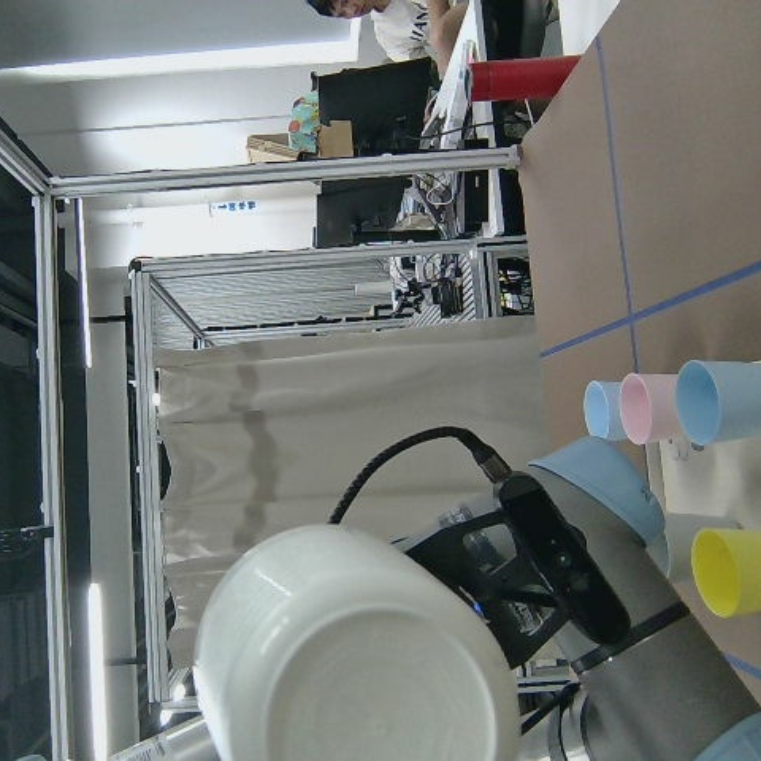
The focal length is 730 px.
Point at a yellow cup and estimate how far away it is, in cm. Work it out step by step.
Position in the image: (747, 571)
Endpoints: (748, 531), (748, 612)
Size in the image = 612 - 531 = 81 px
Real size ≈ 6.7 cm
Distance from the camera = focal length × real size / size in the image = 730 × 6.7 / 81 = 60.4 cm
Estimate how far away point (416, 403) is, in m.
1.944
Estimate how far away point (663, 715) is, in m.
0.343
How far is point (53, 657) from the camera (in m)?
1.360
